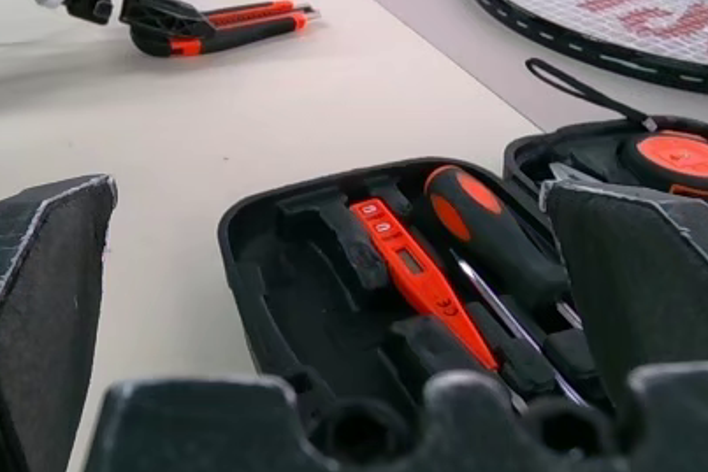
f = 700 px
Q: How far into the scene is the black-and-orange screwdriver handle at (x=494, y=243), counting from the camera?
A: 29.5 cm
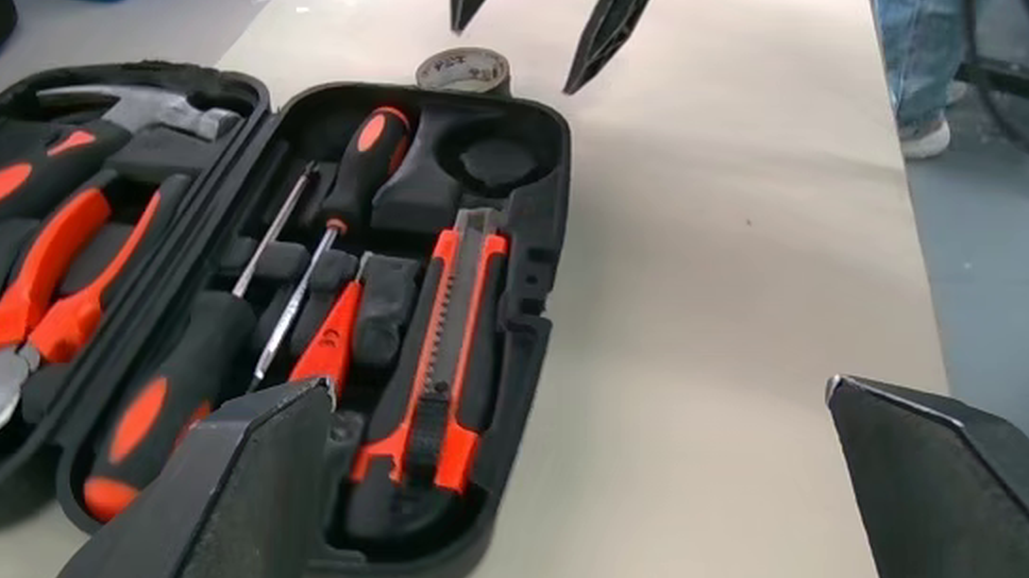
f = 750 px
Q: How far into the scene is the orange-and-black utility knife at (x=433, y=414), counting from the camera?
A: 25.0 cm
